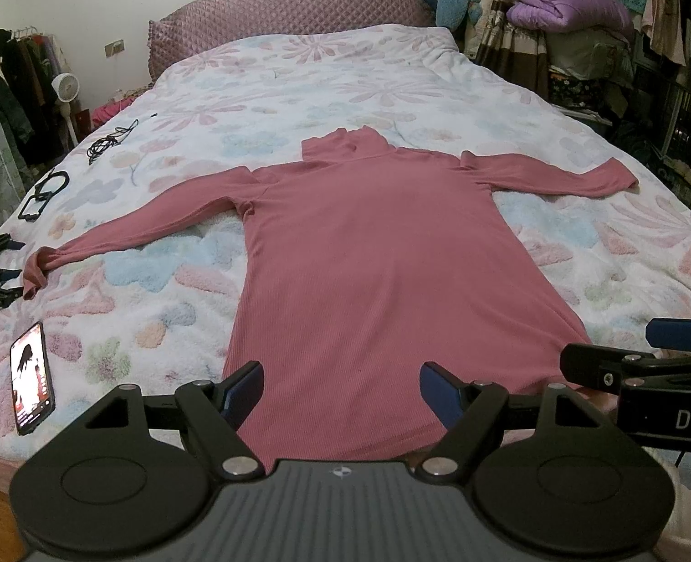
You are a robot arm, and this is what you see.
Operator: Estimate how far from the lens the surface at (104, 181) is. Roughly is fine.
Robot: 0.63 m.
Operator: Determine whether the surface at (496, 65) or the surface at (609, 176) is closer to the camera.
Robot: The surface at (609, 176).
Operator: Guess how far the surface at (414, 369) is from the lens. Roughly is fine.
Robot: 0.28 m.
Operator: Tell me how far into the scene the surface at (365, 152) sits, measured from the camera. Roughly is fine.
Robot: 0.62 m.
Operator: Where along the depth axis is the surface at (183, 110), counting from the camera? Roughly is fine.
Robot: 1.02 m.
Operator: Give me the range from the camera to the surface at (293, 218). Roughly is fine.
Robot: 0.45 m.
